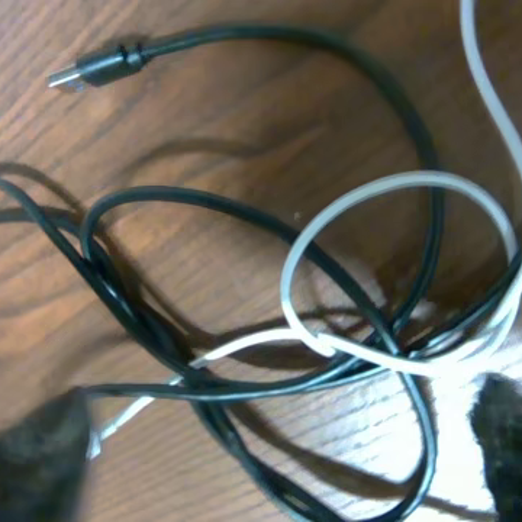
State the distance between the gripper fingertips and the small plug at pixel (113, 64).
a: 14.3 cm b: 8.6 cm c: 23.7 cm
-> a
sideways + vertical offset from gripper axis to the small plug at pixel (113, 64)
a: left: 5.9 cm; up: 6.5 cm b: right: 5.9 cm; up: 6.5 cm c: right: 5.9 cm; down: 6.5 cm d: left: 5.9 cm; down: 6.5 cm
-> a
